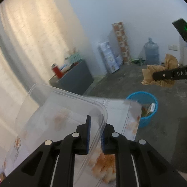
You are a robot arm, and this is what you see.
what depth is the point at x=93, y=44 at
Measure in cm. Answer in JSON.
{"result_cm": 117.4}
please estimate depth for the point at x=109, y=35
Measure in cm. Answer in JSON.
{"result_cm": 137.9}
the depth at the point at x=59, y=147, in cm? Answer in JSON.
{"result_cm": 6.4}
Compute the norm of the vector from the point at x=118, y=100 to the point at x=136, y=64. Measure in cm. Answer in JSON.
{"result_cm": 133.1}
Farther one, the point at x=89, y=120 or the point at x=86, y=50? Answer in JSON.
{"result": "point at x=86, y=50"}
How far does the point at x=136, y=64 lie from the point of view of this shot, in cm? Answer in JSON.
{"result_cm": 134.0}
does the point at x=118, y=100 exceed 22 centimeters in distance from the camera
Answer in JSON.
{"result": true}
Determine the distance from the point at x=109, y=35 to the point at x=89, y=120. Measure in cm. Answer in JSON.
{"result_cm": 172.4}
